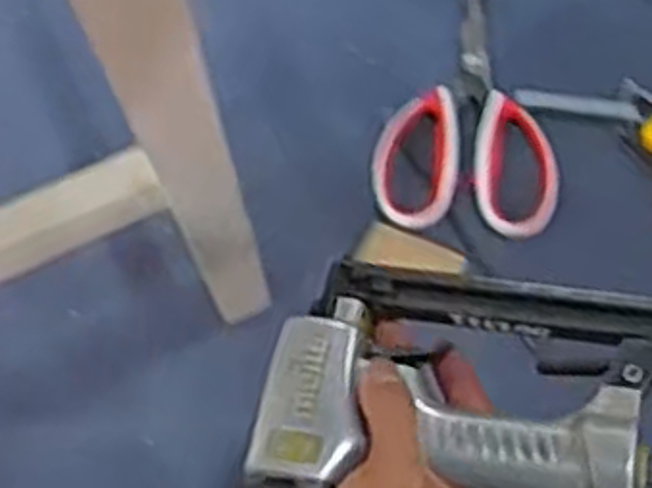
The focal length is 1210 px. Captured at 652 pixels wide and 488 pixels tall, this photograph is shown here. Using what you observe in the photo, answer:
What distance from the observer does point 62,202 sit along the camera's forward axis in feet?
1.816

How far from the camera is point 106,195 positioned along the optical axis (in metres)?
0.552

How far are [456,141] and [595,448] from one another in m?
0.295

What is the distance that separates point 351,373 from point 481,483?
7.7 centimetres

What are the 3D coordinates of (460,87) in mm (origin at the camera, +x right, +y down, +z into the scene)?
(88, -103, 791)

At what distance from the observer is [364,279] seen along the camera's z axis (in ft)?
1.906

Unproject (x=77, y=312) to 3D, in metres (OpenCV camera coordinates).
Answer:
(-0.150, 0.041, 0.740)

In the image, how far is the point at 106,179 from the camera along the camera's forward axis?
55.2 cm

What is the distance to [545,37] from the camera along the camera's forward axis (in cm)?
79.0

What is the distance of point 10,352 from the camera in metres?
0.737

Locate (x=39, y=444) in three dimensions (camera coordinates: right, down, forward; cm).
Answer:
(-17.0, 12.0, 72.9)

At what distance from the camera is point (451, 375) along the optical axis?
585mm

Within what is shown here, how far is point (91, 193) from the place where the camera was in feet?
1.811

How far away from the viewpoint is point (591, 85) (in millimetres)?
772
